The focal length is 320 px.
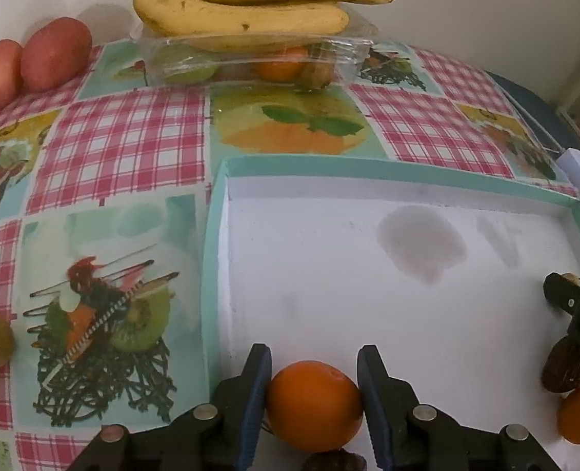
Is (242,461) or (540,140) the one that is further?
(540,140)

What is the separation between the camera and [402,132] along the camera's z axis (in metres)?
0.225

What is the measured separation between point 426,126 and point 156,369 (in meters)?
0.258

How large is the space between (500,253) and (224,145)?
0.639 ft

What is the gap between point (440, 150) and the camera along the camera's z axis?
22.1 cm

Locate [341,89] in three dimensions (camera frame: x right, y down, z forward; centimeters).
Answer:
(4.3, -13.0, 25.4)

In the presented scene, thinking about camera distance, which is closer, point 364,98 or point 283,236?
point 283,236

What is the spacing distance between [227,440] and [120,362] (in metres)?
0.088

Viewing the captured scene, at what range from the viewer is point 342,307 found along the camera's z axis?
146 millimetres

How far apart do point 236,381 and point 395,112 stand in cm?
24.1

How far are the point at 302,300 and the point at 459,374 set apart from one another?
0.092 m

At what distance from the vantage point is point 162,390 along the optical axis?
0.120 meters

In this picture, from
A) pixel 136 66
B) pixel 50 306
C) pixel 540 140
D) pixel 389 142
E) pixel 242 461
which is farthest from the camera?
pixel 540 140

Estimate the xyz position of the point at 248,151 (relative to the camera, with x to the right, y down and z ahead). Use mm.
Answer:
(-26, -52, 189)

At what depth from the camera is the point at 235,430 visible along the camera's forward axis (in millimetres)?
66

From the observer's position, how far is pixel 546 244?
0.194 meters

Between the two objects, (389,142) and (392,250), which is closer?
(392,250)

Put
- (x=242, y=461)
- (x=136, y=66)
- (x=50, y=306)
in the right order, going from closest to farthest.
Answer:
(x=242, y=461) < (x=50, y=306) < (x=136, y=66)

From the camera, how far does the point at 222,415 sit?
0.231ft

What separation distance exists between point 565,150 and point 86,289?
502mm

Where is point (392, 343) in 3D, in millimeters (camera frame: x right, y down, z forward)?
(49, 52, 140)

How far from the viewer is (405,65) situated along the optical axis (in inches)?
12.42

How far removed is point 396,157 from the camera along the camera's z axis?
0.675 ft
